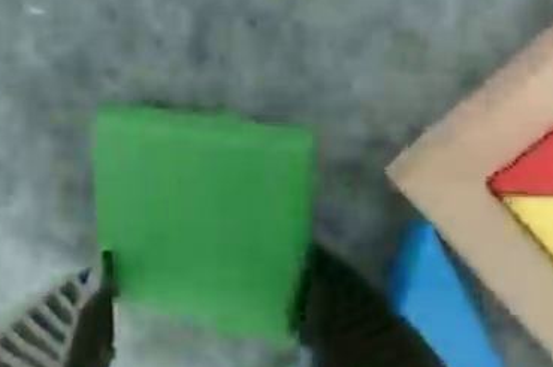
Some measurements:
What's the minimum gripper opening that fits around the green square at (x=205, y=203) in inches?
1.4
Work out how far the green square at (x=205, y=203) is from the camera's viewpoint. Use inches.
4.2
